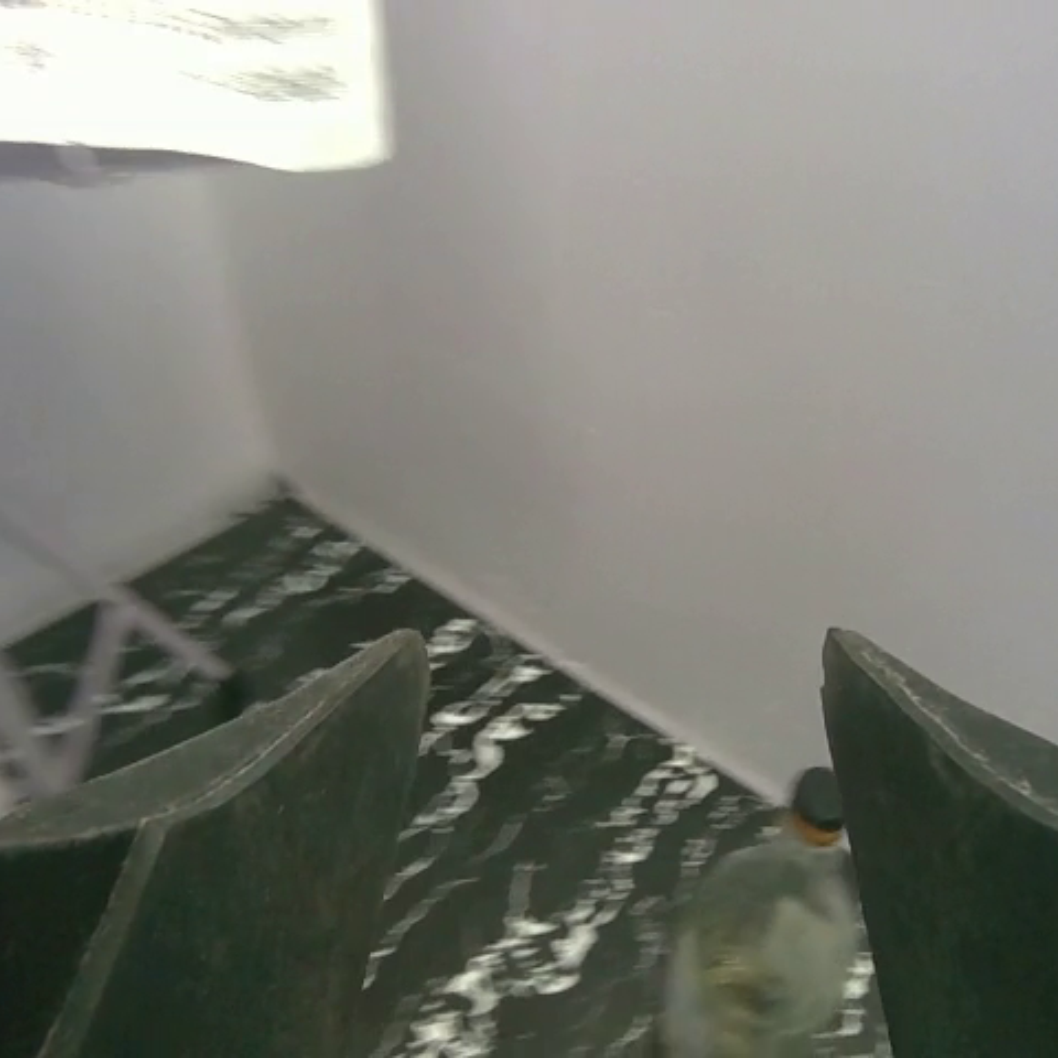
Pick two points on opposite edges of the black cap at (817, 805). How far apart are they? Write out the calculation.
True size ≈ 2.6 cm
Opposite edges: (817, 768), (817, 827)
Apparent size = 827 - 768 = 59 px
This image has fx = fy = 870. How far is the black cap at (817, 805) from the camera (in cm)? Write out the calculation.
Distance = focal length * true size / apparent size = 870 * 2.6 / 59 = 38.3 cm
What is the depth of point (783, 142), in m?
0.441
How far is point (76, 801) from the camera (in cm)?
7.8
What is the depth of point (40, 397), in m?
0.704
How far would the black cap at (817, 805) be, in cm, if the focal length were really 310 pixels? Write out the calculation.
Distance = focal length * true size / apparent size = 310 * 2.6 / 59 = 13.7 cm
